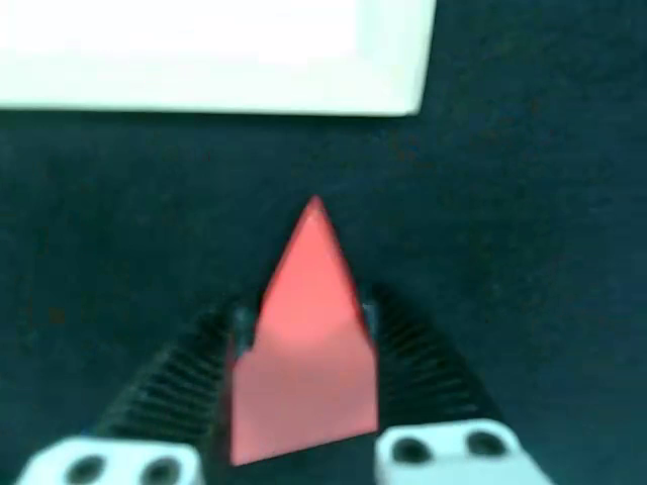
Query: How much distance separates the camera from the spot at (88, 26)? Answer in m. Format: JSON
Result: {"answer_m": 0.085}
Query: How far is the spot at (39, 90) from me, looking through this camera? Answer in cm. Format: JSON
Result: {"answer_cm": 9.0}
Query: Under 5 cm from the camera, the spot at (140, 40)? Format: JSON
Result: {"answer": false}
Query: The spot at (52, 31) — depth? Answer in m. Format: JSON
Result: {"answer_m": 0.086}
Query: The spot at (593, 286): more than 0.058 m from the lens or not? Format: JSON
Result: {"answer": true}
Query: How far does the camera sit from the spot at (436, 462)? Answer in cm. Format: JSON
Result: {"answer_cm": 7.2}
